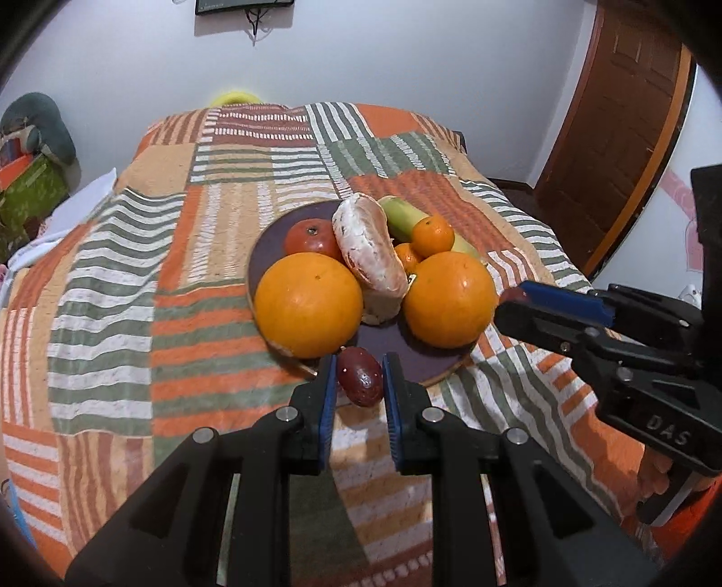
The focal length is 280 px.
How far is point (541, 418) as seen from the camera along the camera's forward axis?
17.1 cm

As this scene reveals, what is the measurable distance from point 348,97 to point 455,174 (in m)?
0.994

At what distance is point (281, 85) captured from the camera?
0.931m

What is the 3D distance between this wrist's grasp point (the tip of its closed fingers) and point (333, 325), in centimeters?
2.7

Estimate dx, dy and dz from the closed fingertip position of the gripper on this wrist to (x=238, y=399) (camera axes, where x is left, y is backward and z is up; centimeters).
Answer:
(7.7, -2.1, -3.2)

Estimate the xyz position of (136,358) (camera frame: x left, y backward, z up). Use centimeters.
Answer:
(15.9, -14.3, -4.8)

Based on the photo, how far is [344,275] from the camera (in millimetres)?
159

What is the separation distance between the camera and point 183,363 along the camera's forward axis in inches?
6.09

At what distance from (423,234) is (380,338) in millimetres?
83

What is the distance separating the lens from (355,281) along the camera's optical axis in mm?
164

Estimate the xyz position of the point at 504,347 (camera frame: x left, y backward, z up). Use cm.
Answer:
(-12.2, -21.3, -4.8)

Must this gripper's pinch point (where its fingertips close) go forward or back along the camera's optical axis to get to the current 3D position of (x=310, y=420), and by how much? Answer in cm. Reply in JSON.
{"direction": "back", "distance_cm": 5.2}

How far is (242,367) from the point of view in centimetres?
16.4

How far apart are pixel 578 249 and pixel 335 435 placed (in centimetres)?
210.7

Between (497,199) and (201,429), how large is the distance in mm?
462

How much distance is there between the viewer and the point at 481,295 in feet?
0.541

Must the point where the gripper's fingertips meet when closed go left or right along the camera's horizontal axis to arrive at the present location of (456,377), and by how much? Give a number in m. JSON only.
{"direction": "right", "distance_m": 0.068}

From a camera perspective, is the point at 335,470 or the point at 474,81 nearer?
the point at 335,470

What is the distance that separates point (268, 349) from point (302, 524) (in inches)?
4.50

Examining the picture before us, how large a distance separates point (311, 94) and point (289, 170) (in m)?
0.978

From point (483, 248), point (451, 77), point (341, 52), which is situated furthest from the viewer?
point (451, 77)

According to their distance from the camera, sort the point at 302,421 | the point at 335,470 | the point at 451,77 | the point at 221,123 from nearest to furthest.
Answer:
the point at 302,421, the point at 335,470, the point at 221,123, the point at 451,77

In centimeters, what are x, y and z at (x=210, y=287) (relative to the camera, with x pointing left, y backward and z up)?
(11.9, -19.5, 0.3)

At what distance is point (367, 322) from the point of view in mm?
200

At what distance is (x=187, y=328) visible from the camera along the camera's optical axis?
0.170 meters

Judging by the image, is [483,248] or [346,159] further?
[346,159]

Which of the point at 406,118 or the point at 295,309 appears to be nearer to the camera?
the point at 295,309
